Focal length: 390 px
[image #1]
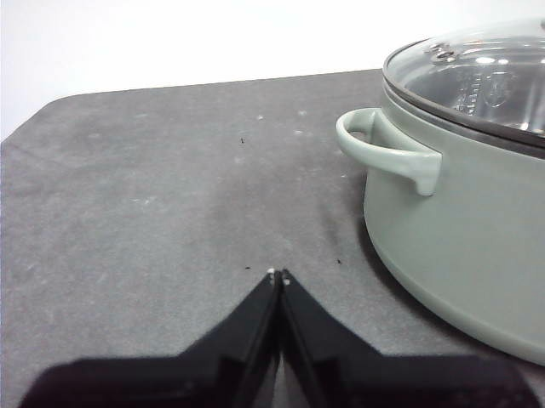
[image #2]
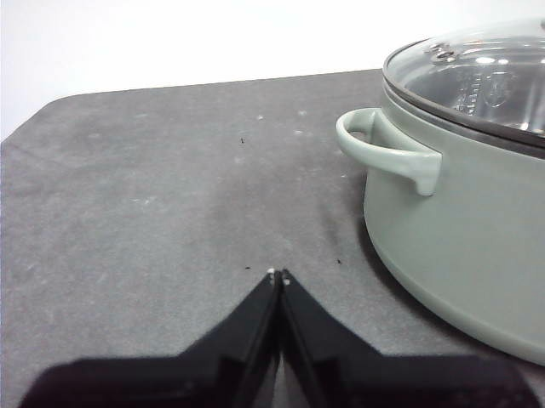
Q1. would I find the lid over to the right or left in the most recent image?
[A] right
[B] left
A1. [A] right

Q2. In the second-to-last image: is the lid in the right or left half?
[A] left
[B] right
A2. [B] right

